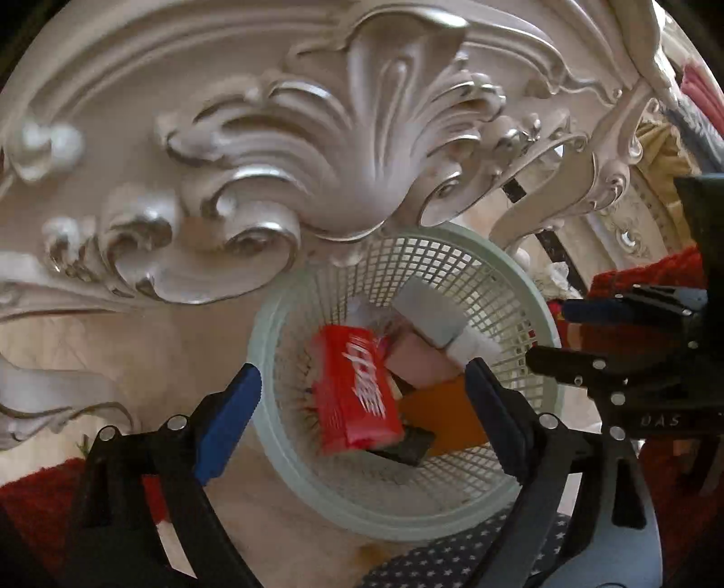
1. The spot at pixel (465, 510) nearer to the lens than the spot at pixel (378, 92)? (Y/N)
N
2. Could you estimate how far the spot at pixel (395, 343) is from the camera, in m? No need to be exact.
~0.27m
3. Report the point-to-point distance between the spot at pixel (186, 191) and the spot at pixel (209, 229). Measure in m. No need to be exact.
~0.02m
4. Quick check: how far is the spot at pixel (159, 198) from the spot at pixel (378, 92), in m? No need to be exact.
~0.07m
